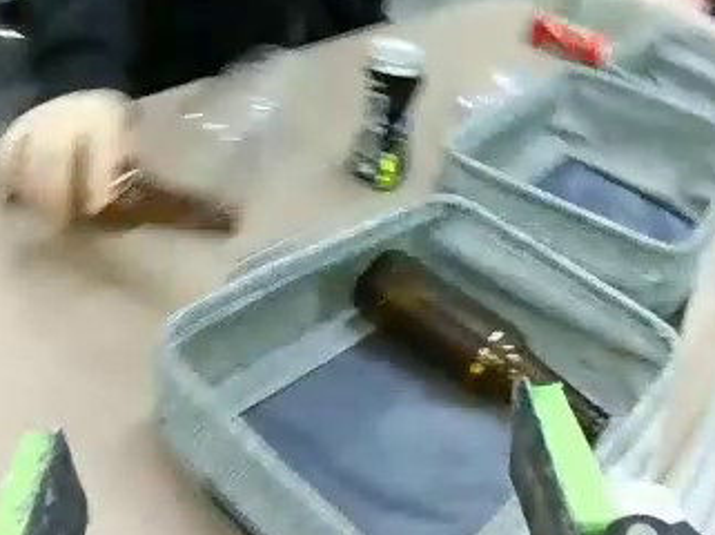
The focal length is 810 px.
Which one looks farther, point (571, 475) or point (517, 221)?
point (517, 221)

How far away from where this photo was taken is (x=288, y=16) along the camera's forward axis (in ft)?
3.204

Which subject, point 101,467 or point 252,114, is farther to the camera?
point 252,114

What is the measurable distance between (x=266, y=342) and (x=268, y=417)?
0.172 ft

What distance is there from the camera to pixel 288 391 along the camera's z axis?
51.9 centimetres

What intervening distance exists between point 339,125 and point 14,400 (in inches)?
18.37

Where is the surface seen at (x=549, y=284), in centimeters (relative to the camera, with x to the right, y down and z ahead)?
(13.7, 1.3, 56.9)

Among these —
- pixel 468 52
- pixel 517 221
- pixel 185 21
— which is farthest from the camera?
pixel 468 52

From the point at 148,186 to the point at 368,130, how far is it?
236 mm

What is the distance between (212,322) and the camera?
462mm

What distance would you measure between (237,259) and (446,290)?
16.5 centimetres

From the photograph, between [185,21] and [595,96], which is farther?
[185,21]

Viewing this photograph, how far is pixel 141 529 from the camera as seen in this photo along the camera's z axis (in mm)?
417

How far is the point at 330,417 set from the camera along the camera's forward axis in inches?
19.97

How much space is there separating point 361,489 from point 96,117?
31.2 cm

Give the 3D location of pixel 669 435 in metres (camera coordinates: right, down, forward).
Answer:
(0.229, 0.123, 0.554)

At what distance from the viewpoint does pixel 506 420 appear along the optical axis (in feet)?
1.762

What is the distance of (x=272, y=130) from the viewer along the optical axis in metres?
0.786

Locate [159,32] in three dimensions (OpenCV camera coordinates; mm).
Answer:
(-242, -291, 948)

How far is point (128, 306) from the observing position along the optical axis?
0.552 m

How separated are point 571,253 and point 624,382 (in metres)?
0.108

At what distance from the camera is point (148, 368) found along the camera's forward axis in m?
0.510

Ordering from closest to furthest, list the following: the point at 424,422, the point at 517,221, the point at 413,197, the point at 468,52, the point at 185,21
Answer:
the point at 424,422
the point at 517,221
the point at 413,197
the point at 185,21
the point at 468,52
